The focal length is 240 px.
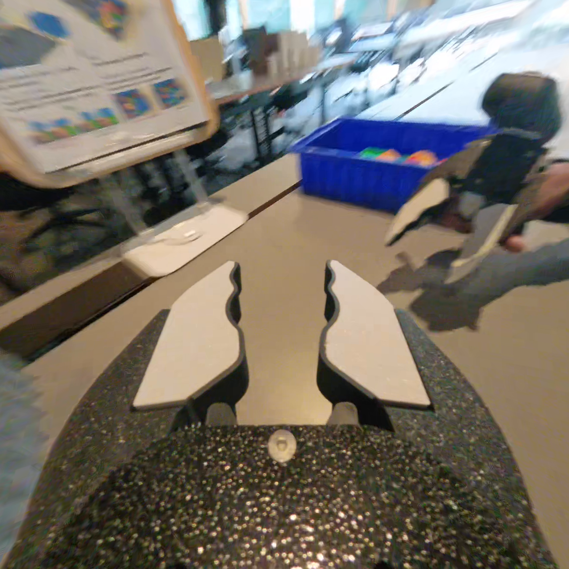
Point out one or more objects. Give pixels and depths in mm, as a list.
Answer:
- tilted instruction board (92,83): 360 mm
- grey table (308,221): 503 mm
- blue bin (363,175): 484 mm

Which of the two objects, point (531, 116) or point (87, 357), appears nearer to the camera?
point (531, 116)

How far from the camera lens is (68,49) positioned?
0.334m

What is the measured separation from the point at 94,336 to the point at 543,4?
6515 millimetres

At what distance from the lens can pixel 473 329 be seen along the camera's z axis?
303 millimetres

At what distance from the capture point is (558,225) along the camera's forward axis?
421mm

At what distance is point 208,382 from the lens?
0.065 meters

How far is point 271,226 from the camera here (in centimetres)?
50.5

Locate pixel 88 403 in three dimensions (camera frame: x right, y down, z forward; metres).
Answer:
(-0.050, 0.030, 0.060)

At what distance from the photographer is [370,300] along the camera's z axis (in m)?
0.095

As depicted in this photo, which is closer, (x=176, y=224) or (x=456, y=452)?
(x=456, y=452)

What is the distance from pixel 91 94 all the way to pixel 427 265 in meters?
0.583

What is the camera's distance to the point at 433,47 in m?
3.866

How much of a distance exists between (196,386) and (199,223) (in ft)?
1.673

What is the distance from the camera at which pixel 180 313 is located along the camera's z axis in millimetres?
88

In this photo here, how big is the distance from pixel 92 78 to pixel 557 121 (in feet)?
1.870

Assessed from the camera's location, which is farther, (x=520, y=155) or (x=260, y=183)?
(x=260, y=183)

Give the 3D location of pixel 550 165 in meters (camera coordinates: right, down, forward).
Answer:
(0.297, -0.133, 0.266)
